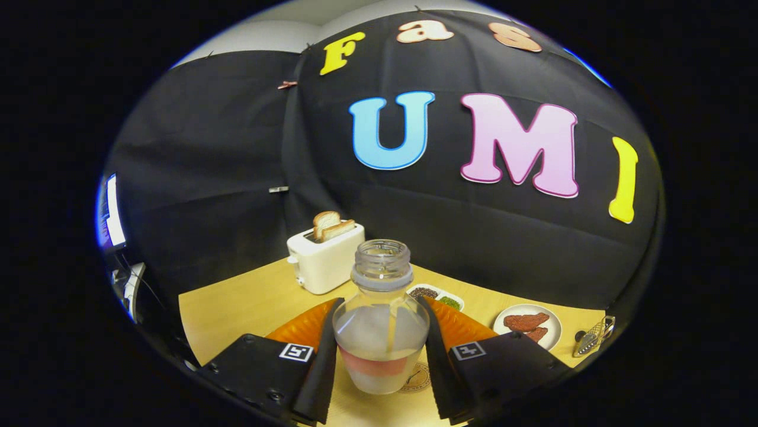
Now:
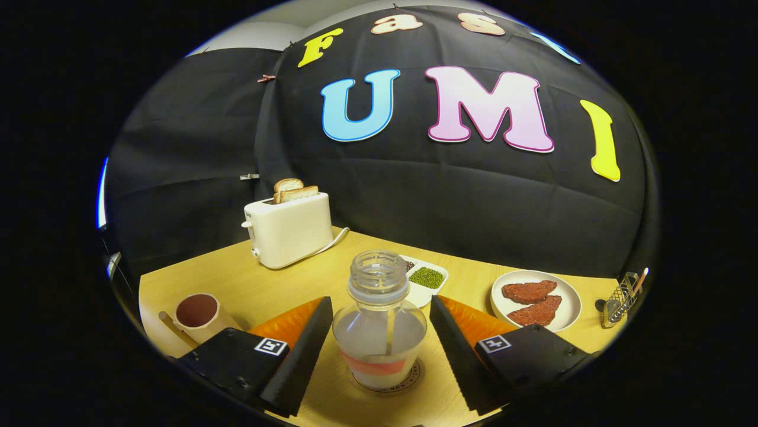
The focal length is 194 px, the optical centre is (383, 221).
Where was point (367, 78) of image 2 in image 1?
[399, 99]
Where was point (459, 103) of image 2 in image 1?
[495, 141]
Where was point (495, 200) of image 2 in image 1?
[515, 239]
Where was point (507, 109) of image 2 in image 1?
[541, 150]
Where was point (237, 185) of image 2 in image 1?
[266, 198]
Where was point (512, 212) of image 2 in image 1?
[528, 250]
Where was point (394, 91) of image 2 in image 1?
[428, 118]
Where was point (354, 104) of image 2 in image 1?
[386, 128]
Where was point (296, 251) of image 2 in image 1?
[336, 279]
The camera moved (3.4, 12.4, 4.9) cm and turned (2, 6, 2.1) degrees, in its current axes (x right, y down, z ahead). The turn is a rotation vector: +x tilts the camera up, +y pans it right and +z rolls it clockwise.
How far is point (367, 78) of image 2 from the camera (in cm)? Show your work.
In image 1: (399, 99)
Lens distortion: too large to triangulate
Depth ≈ 48.6 cm
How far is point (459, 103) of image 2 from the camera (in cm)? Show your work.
In image 1: (495, 141)
Lens distortion: too large to triangulate
Depth ≈ 40.1 cm
